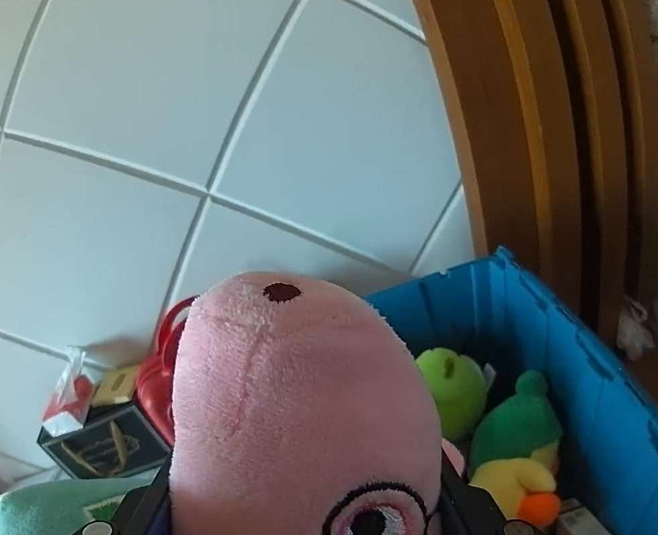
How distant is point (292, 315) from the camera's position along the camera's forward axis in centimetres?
8.7

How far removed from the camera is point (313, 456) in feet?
0.249

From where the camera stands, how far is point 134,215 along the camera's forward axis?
2.223 feet

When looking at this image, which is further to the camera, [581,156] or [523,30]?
[581,156]

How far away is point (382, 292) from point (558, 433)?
0.878ft

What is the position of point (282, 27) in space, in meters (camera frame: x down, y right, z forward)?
(-0.408, -0.070, 0.611)

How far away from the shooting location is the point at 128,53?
1.874ft

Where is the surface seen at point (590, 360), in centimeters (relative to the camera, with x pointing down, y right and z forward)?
(7.3, 23.7, 31.4)

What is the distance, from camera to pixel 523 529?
6.8cm

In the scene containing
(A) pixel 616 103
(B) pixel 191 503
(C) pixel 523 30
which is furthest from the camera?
(A) pixel 616 103

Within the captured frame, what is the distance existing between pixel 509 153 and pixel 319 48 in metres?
0.362

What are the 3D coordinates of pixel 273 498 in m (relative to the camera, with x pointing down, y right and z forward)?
(0.046, -0.011, 0.074)

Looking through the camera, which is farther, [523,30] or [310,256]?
[310,256]

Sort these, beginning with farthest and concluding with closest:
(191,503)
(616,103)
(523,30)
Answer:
(616,103), (523,30), (191,503)

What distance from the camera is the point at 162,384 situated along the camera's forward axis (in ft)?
1.984

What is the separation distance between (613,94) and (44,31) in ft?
3.298

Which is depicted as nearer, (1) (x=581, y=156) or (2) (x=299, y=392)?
(2) (x=299, y=392)

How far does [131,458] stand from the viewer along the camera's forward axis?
717 millimetres

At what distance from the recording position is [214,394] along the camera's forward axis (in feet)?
0.265

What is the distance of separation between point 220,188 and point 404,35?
0.428 m

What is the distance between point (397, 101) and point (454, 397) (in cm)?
51.7

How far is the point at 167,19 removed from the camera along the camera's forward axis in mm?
564

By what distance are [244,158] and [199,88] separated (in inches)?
5.83
